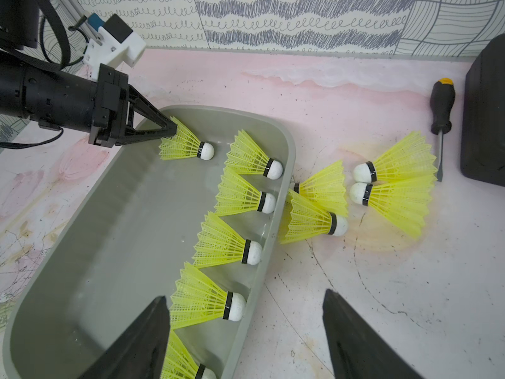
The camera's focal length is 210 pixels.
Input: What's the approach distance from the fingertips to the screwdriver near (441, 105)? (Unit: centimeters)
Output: Roughly 25 cm
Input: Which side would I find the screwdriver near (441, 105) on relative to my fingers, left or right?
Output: Right
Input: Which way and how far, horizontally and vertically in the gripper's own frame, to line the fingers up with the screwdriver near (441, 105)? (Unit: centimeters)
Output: Right 27 cm / up 5 cm
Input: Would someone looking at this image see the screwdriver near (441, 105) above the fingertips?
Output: Yes
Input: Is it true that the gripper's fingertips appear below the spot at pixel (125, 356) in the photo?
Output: No
